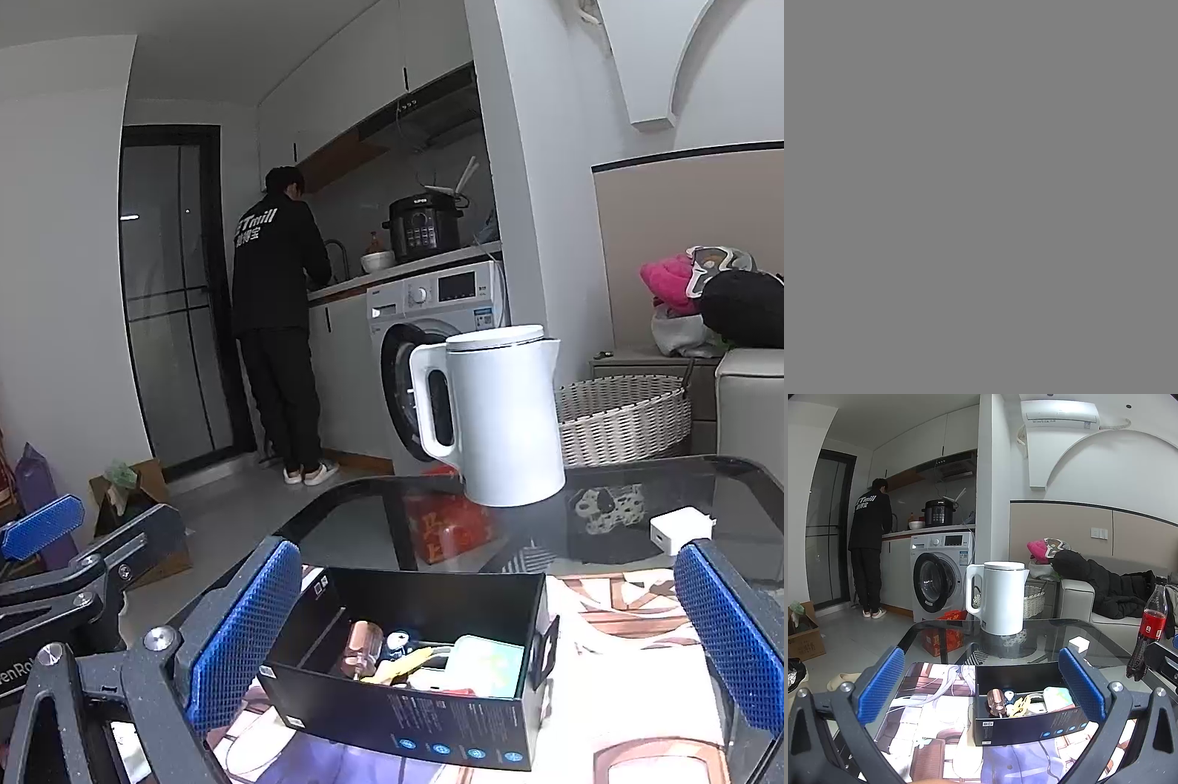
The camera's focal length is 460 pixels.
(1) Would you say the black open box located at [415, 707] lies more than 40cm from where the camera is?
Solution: no
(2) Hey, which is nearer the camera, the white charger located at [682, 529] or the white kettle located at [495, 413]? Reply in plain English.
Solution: The white charger is closer to the camera.
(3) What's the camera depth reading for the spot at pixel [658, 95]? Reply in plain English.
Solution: 121.8cm or so.
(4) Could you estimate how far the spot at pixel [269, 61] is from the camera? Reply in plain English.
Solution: The camera is 212.8cm from the spot at pixel [269, 61].
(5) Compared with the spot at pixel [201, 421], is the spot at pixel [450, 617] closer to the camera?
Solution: yes
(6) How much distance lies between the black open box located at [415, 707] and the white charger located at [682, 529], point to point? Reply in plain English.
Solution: The distance is about 32.0cm.
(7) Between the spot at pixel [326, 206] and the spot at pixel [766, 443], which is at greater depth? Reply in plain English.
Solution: The spot at pixel [326, 206] sits farther back.
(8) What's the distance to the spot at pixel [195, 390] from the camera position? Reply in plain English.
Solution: About 252.4cm.
